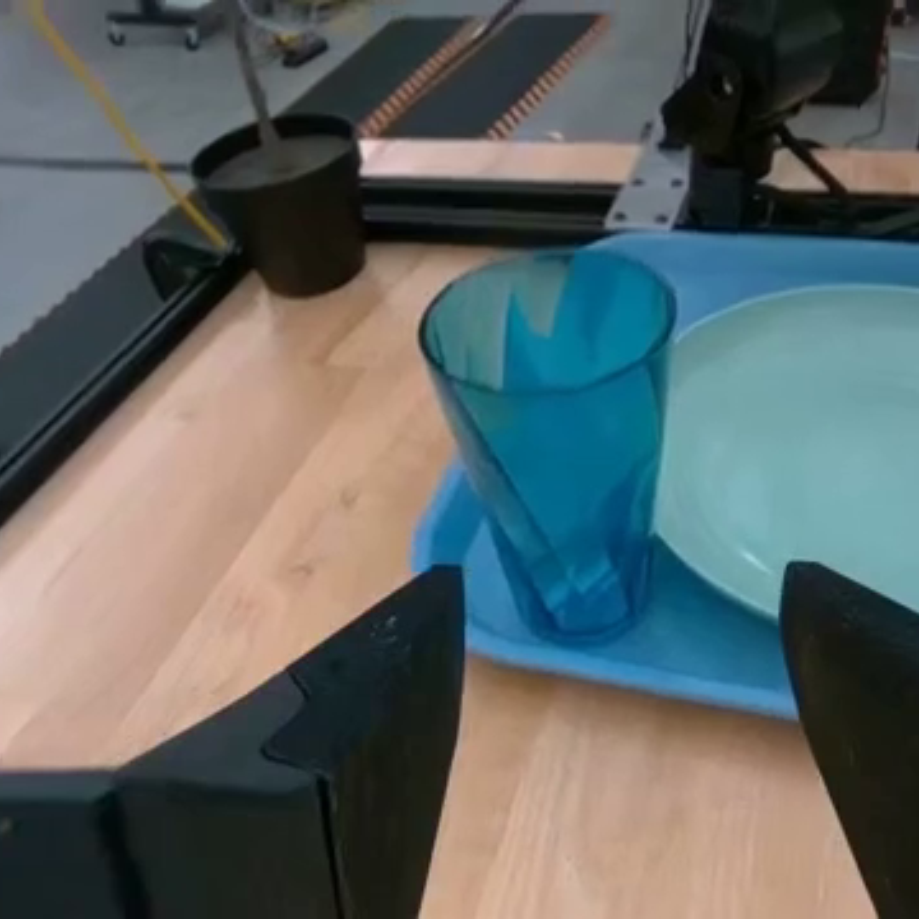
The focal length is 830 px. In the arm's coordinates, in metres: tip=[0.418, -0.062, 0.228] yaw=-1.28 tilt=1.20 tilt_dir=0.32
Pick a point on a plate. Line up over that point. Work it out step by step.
Plate: pixel (917, 445)
Where the gripper would land: below the picture
Offset right in the picture ≈ 0.168 m
Offset up in the picture ≈ 0.259 m
Picture right, in the arm's axes = (cos(yaw), sin(yaw)) = (cos(-1.28), sin(-1.28)) = (0.287, -0.958)
Picture up, in the arm's axes = (-sin(yaw), cos(yaw)) = (0.958, 0.287)
Move = offset right * picture right + offset up * picture up = 0.168 * (0.287, -0.958) + 0.259 * (0.958, 0.287) = (0.296, -0.087) m
Goal = tip + move = (0.418, -0.062) + (0.296, -0.087) = (0.714, -0.149) m
Distance to move = sqrt(0.296^2 + (-0.087)^2) = 0.309 m
Lined up before the move (within 0.02 m)? 0.309 >= 0.02, so no
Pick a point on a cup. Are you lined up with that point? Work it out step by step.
Cup: pixel (547, 328)
Where the gripper would land: below the picture
Offset right in the picture ≈ -0.015 m
Offset up in the picture ≈ 0.212 m
Picture right, in the arm's axes = (cos(yaw), sin(yaw)) = (cos(-1.28), sin(-1.28)) = (0.287, -0.958)
Picture up, in the arm's axes = (-sin(yaw), cos(yaw)) = (0.958, 0.287)
Move = offset right * picture right + offset up * picture up = -0.015 * (0.287, -0.958) + 0.212 * (0.958, 0.287) = (0.199, 0.075) m
Goal = tip + move = (0.418, -0.062) + (0.199, 0.075) = (0.617, 0.013) m
Distance to move = sqrt(0.199^2 + 0.075^2) = 0.213 m
Lined up (within 0.02 m)? 0.213 >= 0.02, so no
